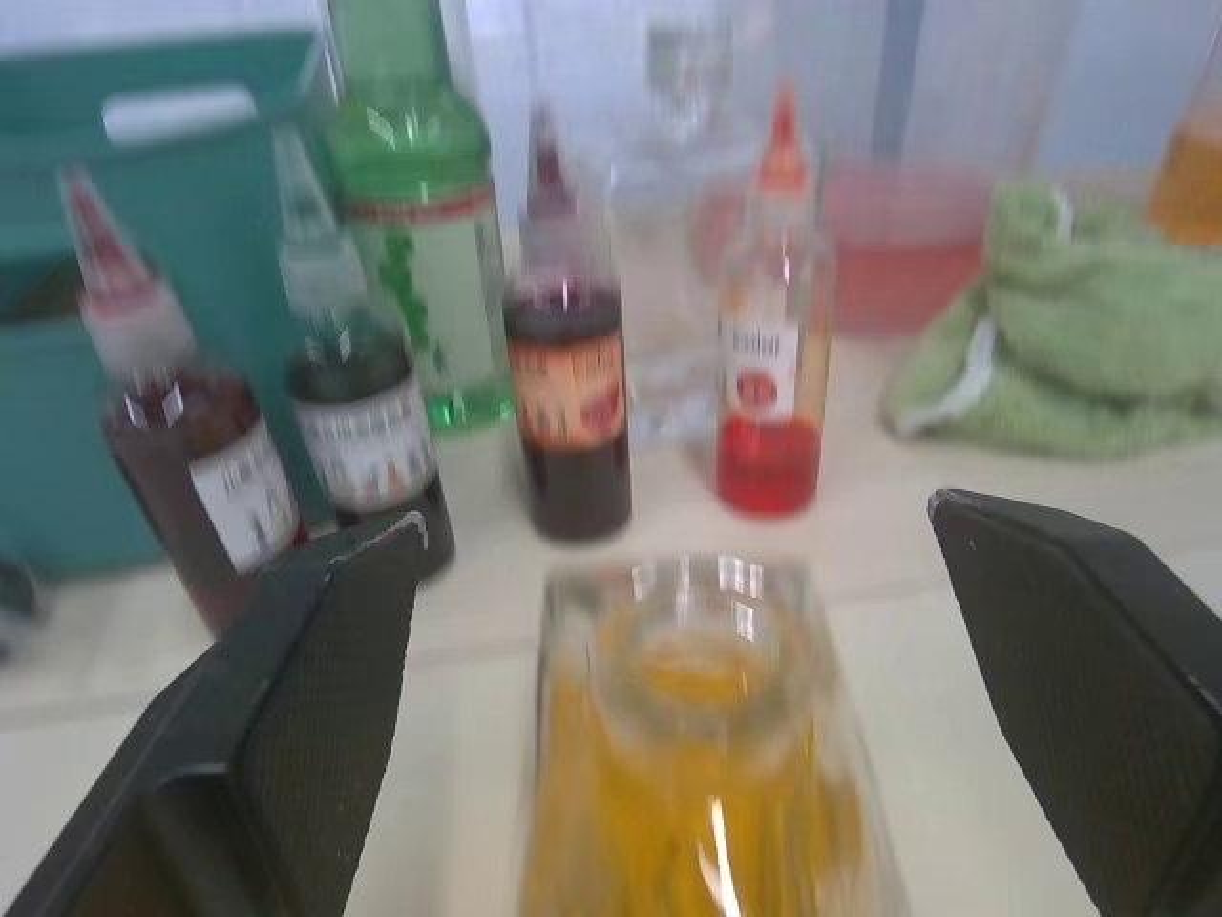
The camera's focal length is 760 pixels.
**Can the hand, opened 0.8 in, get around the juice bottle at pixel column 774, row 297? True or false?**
false

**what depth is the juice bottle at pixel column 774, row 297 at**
23.9 cm or so.

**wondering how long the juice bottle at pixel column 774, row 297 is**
Estimated 13.6 cm.

